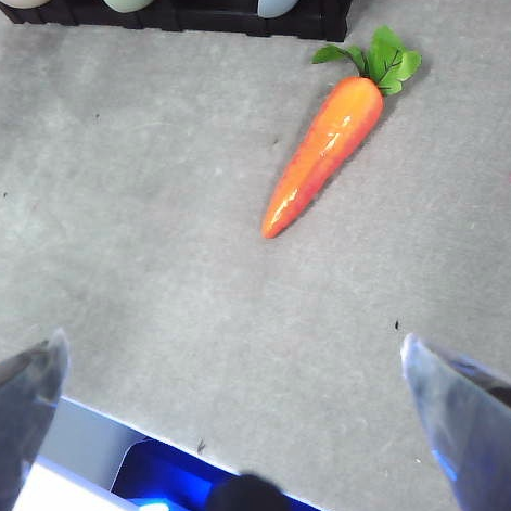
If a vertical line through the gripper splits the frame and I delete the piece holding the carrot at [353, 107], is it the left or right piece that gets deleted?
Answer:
Right
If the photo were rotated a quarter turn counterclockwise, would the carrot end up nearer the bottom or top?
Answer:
Top
